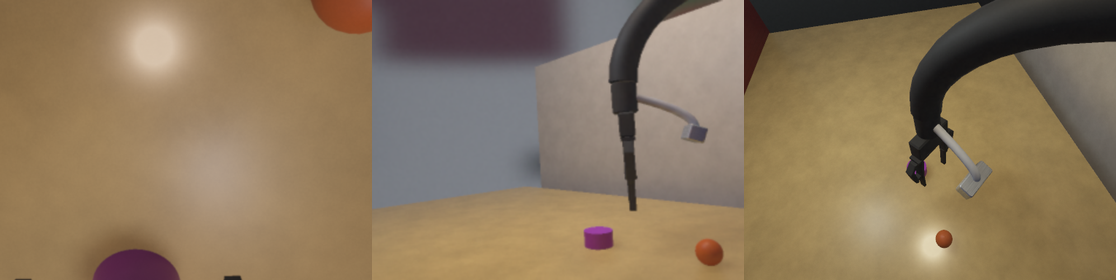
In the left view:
Question: Range to the spot at pixel 369,123?
A: 31 cm
B: 18 cm
C: 53 cm
Answer: B

Question: What's the camera depth reading for the spot at pixel 218,50?
A: 24 cm
B: 16 cm
C: 11 cm
Answer: B

Question: am i right that the spot at pixel 255,248 is further from camera than the spot at pixel 101,15
A: No
B: Yes
Answer: B

Question: What's the straight distance from the spot at pixel 168,181 over to the spot at pixel 218,50?
A: 7 cm
B: 3 cm
Answer: A

Question: Quick check: how far is the spot at pixel 279,248 from the spot at pixel 101,15?
A: 23 cm
B: 15 cm
Answer: B

